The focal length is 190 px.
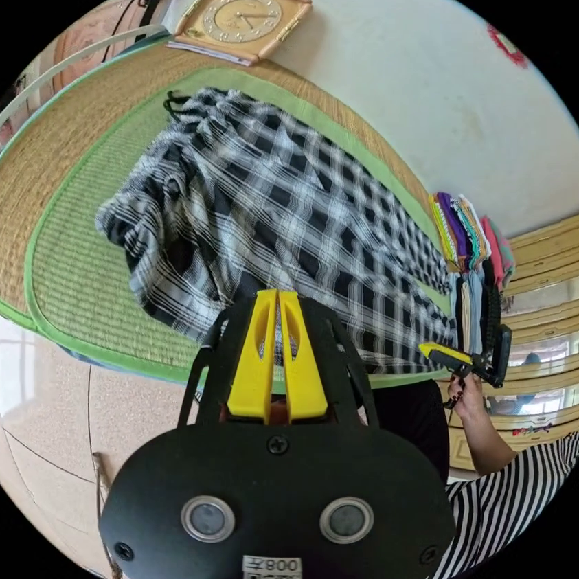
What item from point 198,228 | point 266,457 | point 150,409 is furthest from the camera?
point 150,409

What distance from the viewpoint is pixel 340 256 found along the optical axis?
28.7 centimetres

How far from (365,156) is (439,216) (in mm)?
610

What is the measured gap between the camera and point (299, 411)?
0.059 meters

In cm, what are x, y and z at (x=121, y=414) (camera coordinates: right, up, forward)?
(-54.8, -40.4, 39.1)

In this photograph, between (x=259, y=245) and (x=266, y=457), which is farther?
(x=259, y=245)

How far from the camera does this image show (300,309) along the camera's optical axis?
104mm

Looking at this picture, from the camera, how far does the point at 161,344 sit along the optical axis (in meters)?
0.144

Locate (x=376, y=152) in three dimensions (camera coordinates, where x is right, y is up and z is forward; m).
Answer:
(0.303, 0.475, 0.539)

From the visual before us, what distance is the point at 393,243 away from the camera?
419mm

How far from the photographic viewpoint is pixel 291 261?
0.234 meters

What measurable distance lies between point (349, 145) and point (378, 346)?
20.19 inches

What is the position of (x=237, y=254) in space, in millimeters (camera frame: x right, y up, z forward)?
(-53, 37, 193)

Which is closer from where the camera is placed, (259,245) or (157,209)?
(157,209)

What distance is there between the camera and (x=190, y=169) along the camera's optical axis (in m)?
0.177

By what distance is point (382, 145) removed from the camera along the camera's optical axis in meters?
0.604

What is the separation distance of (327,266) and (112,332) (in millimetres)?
261

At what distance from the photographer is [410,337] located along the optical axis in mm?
368

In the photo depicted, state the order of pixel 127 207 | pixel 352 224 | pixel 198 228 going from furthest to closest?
pixel 352 224 > pixel 198 228 > pixel 127 207

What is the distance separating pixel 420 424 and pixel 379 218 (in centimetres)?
54.0

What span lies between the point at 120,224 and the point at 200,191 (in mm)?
92

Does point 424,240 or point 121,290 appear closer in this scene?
point 121,290

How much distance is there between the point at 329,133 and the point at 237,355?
549 mm
